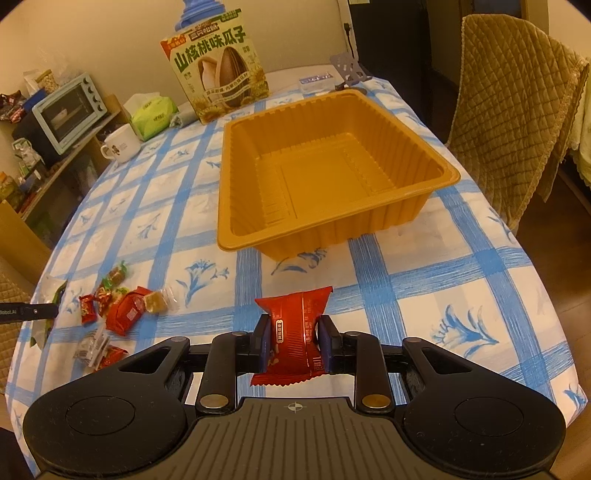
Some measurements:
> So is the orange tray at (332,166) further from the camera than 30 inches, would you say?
nope
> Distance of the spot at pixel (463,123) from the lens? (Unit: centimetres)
72.1 centimetres or so.
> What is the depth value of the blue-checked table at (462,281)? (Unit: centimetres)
21.9 centimetres, roughly.
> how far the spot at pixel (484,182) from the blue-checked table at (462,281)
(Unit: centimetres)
That's roughly 71.0 centimetres.
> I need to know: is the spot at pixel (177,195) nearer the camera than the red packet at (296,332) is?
nope
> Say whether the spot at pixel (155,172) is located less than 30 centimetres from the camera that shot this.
nope
